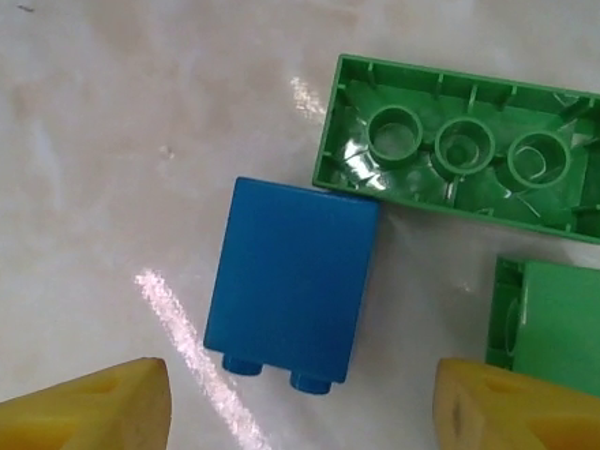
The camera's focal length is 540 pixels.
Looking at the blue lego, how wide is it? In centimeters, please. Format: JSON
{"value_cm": 3.1}
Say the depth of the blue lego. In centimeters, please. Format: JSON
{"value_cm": 11.4}
